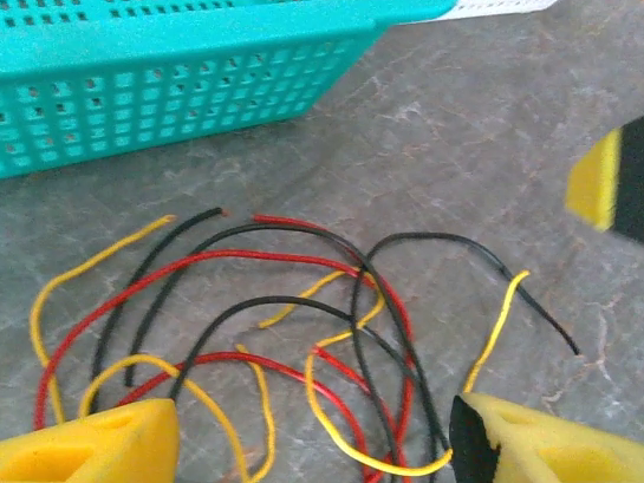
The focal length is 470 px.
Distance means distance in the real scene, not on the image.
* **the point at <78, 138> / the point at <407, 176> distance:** 7.0 inches.
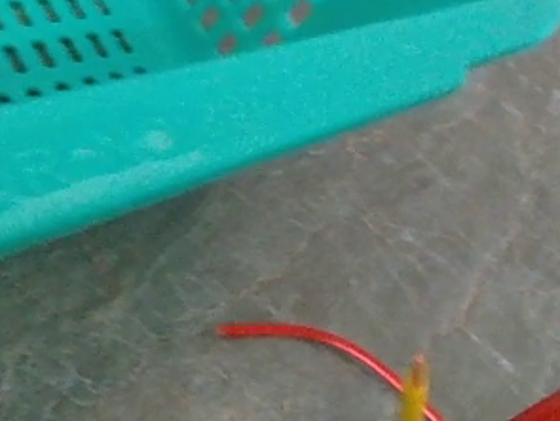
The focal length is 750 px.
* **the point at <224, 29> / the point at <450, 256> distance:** 4.4 inches.
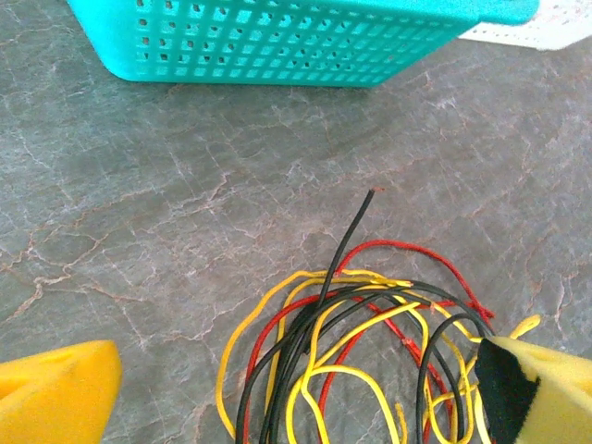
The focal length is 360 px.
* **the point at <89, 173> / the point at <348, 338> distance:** 6.5 inches.
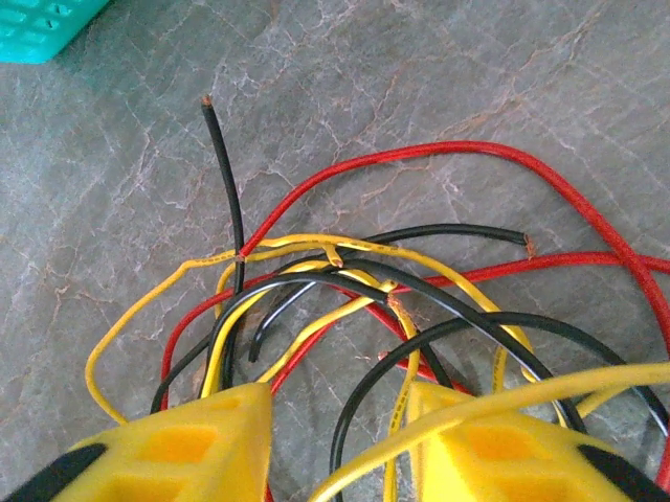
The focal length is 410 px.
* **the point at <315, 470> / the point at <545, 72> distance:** 5.9 inches.
